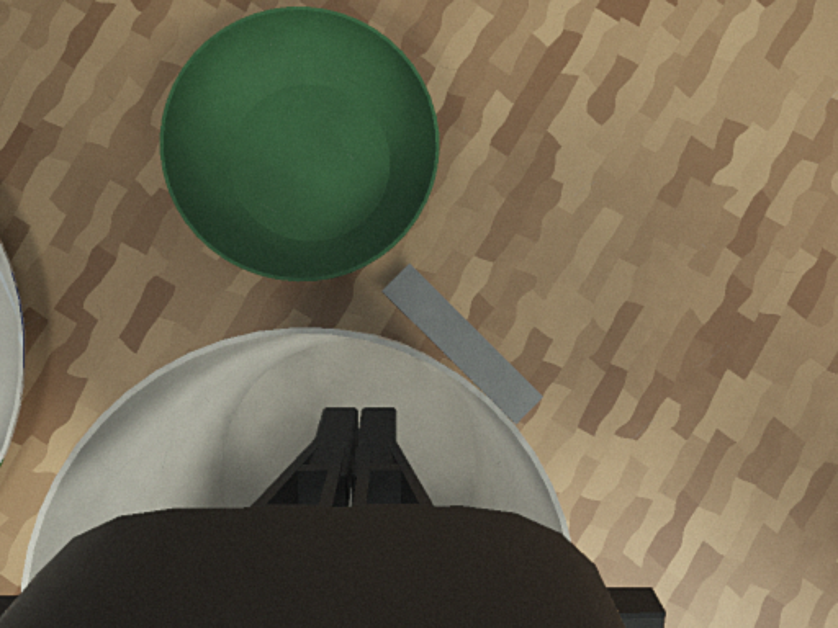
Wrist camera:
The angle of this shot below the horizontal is 87 deg.
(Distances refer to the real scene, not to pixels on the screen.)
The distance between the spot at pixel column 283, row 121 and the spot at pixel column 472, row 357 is 13.7 centimetres.
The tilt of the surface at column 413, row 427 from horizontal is 0 deg.
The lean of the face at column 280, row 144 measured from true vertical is 90 deg.
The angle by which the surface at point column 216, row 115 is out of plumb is 49 deg.
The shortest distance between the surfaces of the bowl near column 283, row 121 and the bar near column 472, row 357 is 1.5 centimetres.
